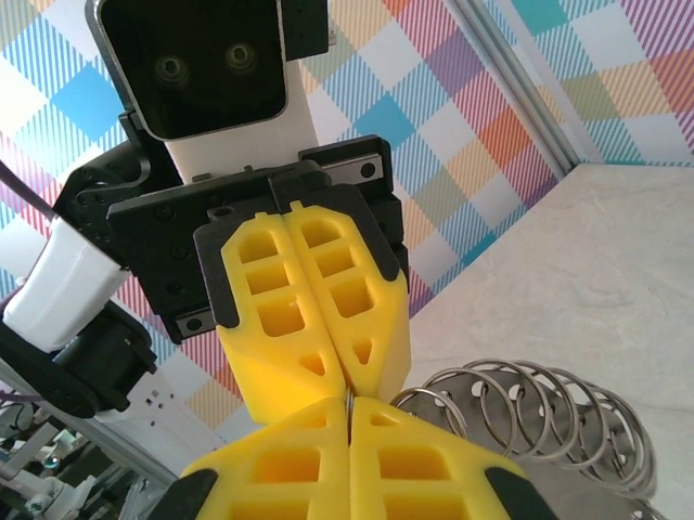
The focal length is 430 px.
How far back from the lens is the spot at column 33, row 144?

68.0 centimetres from the camera.

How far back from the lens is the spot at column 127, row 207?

13.3 centimetres from the camera.

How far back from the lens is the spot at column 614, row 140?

72.1 centimetres from the camera.

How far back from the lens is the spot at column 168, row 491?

5.9 centimetres from the camera.

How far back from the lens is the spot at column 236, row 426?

86.2 centimetres from the camera.

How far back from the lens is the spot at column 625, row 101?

64.2 centimetres from the camera.

